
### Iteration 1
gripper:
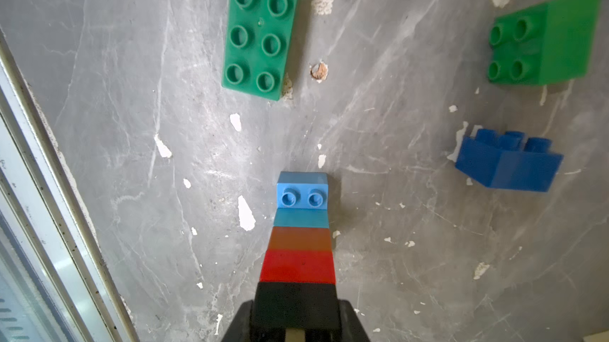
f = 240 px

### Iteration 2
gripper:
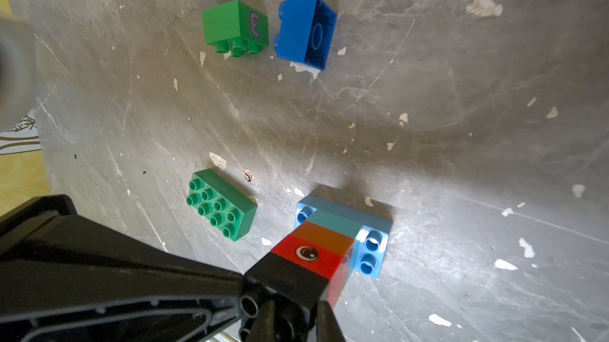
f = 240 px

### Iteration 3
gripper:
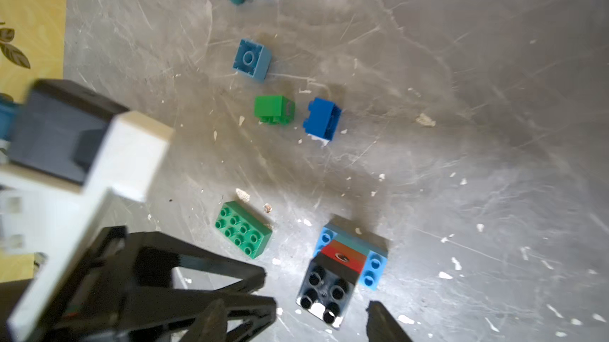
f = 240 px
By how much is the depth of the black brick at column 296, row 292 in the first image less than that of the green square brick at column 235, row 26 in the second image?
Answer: 54 millimeters
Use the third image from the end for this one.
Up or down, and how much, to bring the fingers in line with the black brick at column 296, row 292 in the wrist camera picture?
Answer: 12 millimeters up
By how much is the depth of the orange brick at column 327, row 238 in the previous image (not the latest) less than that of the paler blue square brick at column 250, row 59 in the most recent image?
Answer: 138 millimeters
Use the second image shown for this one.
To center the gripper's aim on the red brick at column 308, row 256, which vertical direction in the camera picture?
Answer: up
